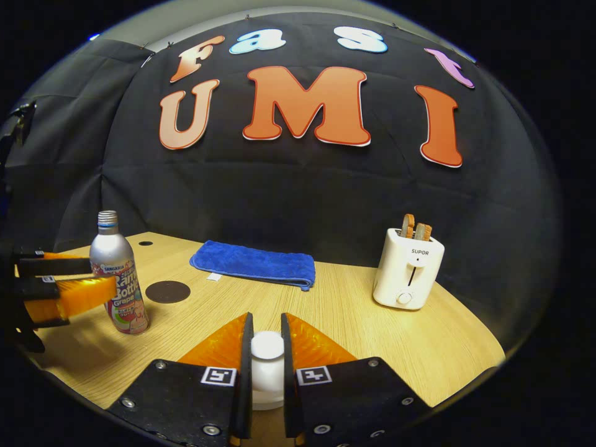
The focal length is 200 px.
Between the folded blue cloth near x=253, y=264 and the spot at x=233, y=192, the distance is 266mm.
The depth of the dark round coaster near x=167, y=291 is 318mm.
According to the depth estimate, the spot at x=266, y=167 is 556mm from the camera.
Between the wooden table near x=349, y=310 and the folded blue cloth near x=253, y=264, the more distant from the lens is the folded blue cloth.
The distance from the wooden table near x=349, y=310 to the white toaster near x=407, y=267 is 150mm.
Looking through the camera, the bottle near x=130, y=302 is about 168mm away.
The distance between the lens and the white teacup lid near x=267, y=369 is 82mm.
